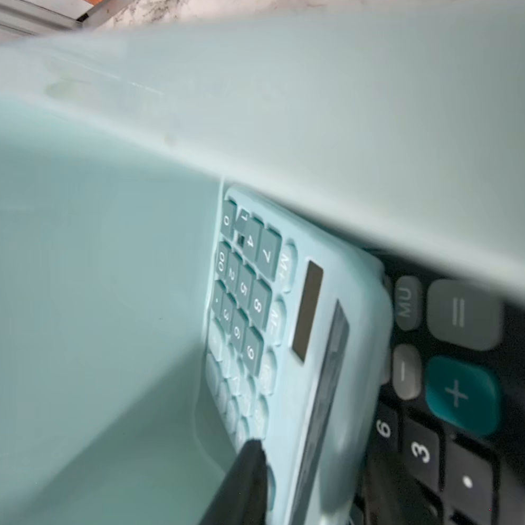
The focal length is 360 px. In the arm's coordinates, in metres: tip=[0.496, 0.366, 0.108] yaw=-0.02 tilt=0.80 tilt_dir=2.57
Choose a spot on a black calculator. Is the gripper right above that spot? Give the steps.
Black calculator: pixel (429, 419)
Spot straight below the gripper: (308, 463)
Gap right in the picture ≈ 0.016 m
Gap up in the picture ≈ 0.002 m
Picture right, in the arm's axes = (cos(yaw), sin(yaw)) = (cos(-0.02), sin(-0.02)) = (1.000, -0.020)
Picture up, in the arm's axes = (-sin(yaw), cos(yaw)) = (0.020, 1.000)
Move = gap right · picture right + gap up · picture up = 0.016 · (1.000, -0.020) + 0.002 · (0.020, 1.000) = (0.016, 0.002) m
Target = tip + move = (0.496, 0.366) + (0.016, 0.002) = (0.512, 0.368) m
Length of the move = √(0.016² + 0.002²) = 0.016 m
Lined up (within 0.02 m)? 0.016 < 0.02, so yes
